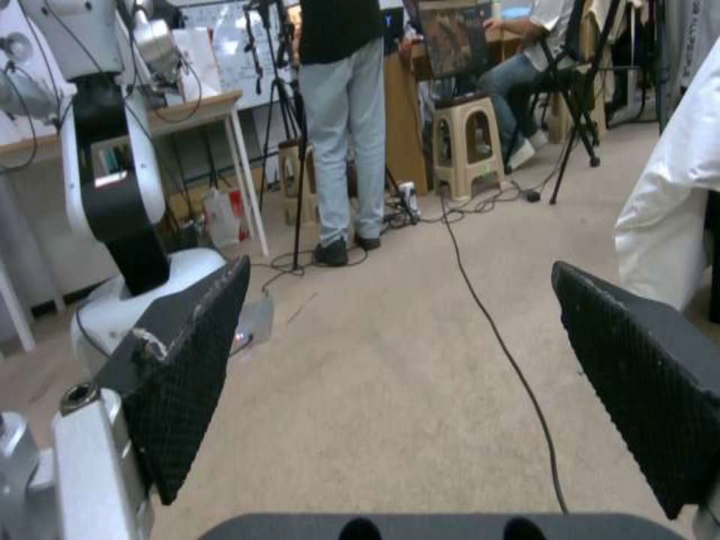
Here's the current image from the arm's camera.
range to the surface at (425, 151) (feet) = 8.0
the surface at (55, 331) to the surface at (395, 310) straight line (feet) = 7.3
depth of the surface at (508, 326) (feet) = 3.4
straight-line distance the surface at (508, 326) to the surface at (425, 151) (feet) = 5.2
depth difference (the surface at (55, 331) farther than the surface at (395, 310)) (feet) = 3.2
